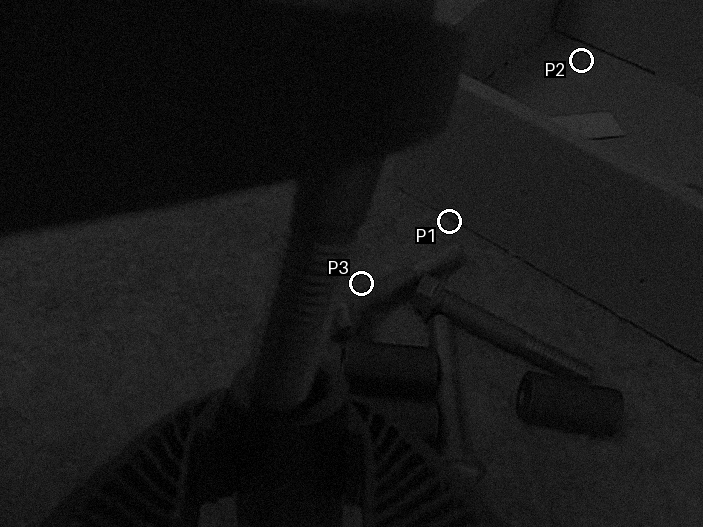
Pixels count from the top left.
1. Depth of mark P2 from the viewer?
In camera coordinates, mark P2 has a depth of 426 mm.
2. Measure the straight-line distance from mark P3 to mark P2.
Measured in 3D, the distance from mark P3 to mark P2 is 220 mm.
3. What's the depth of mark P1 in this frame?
The depth at mark P1 is 332 mm.
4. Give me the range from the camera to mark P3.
The distance between the camera and mark P3 comes out to 303 mm.
